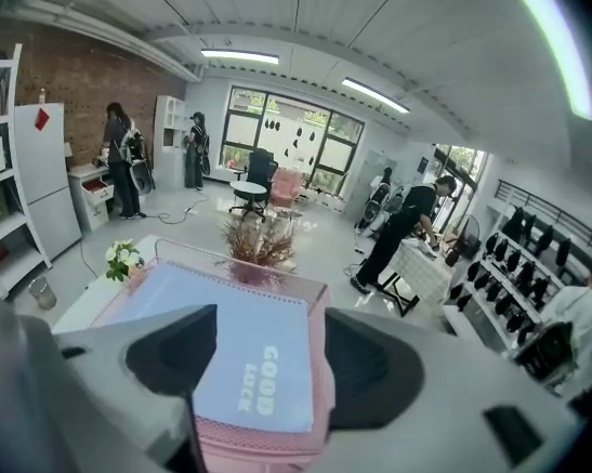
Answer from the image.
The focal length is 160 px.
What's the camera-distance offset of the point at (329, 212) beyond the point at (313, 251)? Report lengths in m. Along the optical axis, the point at (329, 212) lies beyond the point at (313, 251) by 1.75 m.
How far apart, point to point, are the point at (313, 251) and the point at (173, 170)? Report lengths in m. The 3D distance between the point at (313, 251) and the point at (173, 170) comes to 3.21 m.
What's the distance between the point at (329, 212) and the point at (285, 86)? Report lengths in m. As the crow flies, the point at (329, 212) to the point at (285, 86) is 3.28 m.
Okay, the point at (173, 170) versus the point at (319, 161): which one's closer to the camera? The point at (173, 170) and the point at (319, 161) differ in depth, and the closer of them is the point at (173, 170).
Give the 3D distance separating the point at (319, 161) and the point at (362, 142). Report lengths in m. The real-world distance between the point at (319, 161) and the point at (362, 142) is approximately 1.23 m.
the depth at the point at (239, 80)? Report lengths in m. The distance from the camera to the point at (239, 80) comes out to 2.86 m.
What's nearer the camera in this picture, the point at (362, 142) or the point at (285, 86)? Of the point at (362, 142) and the point at (285, 86), the camera is closer to the point at (285, 86).
